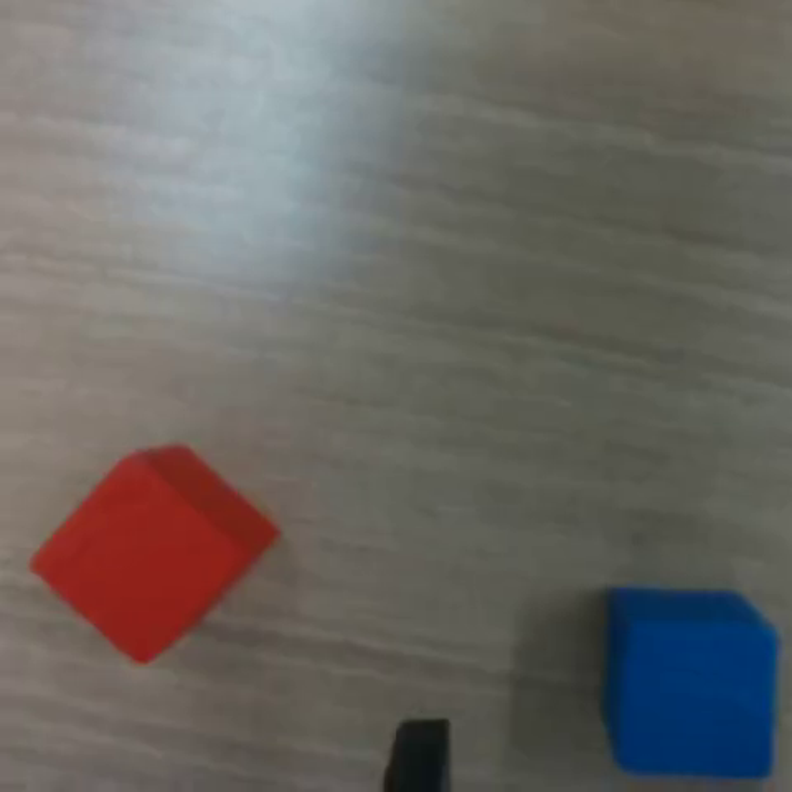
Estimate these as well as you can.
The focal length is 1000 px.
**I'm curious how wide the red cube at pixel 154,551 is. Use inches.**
1.3 inches

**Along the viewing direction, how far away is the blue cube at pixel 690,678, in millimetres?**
167 millimetres

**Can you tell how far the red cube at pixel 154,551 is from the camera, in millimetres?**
166 millimetres

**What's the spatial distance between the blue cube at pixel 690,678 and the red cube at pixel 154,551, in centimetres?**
9.0 centimetres

